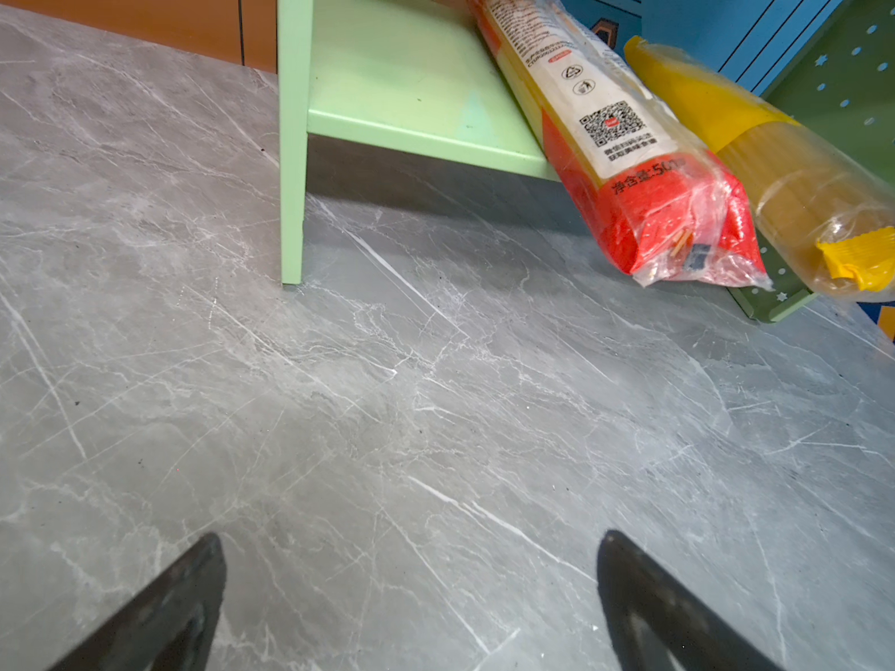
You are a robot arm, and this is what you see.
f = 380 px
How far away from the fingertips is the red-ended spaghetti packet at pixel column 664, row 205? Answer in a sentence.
From the fingertips, the distance to the red-ended spaghetti packet at pixel column 664, row 205 comes to 6.3 in.
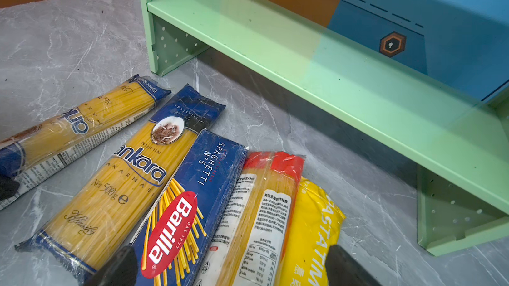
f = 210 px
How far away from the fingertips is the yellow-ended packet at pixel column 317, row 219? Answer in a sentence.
From the fingertips, the distance to the yellow-ended packet at pixel column 317, row 219 comes to 7.7 in.
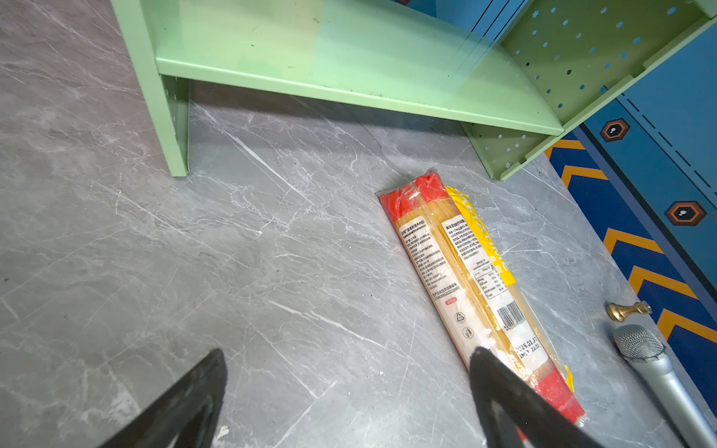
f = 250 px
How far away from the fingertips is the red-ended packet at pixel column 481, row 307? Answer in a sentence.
From the fingertips, the distance to the red-ended packet at pixel column 481, row 307 comes to 9.2 in.
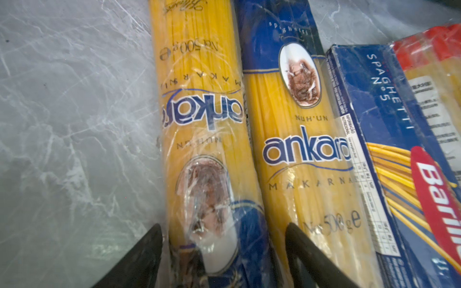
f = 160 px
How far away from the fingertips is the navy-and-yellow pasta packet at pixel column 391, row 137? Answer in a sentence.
From the fingertips, the distance to the navy-and-yellow pasta packet at pixel column 391, row 137 comes to 5.4 in.
